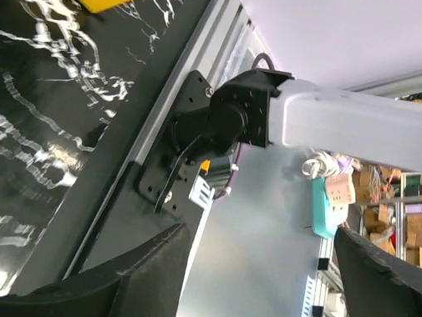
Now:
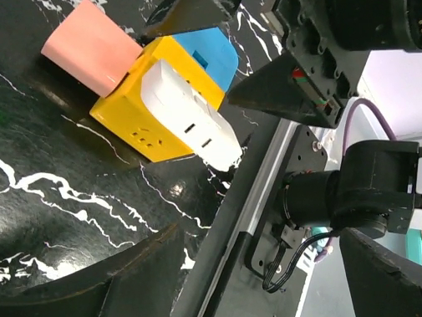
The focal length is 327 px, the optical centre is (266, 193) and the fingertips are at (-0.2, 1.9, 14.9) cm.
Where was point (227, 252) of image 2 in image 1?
[116, 181]
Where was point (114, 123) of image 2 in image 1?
out of view
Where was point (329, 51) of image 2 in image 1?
out of view
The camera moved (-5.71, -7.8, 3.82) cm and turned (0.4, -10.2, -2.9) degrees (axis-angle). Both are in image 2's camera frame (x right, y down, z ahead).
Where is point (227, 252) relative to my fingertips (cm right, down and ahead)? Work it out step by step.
In image 1: (116, 181)
Lens distortion: small
Corrected for the turn = (116, 181) rotated by (-0.4, 10.2, 2.9) degrees = (182, 178)
Disparity in y = 178 - 252 = -74 px
Pixels from centre = 178 - 193 = -15 px
Depth = (focal length · move down - pixels from centre · move ahead) / disparity = (327 · (-7.8) - (-15) · 3.82) / (-74) = (-2550.6 - (-57.3)) / (-74) = -2493.3 / (-74) = 33.7 cm
Right of the camera = (x - centre x) · depth / focal length = (227 - 266) · 33.7 / 327 = -4.0 cm
Down from the camera = (y - centre y) · depth / focal length = (252 - 193) · 33.7 / 327 = 6.1 cm
Offset = (right, down, depth) - fingertips = (-4.0, 6.1, 33.7) - (-0.2, 1.9, 14.9) = (-3.8, 4.2, 18.8) cm
Between the fingers? no
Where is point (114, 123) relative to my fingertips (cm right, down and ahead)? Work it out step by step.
In image 1: out of view, so can't triangulate
Depth by eye ≈ 22.0 cm
Right of the camera = (x - centre x) · depth / focal length = (114 - 266) · 22.0 / 327 = -10.2 cm
Down from the camera = (y - centre y) · depth / focal length = (123 - 193) · 22.0 / 327 = -4.7 cm
Offset = (right, down, depth) - fingertips = (-10.2, -4.7, 22.0) - (-0.2, 1.9, 14.9) = (-10.0, -6.6, 7.1) cm
Between the fingers? no
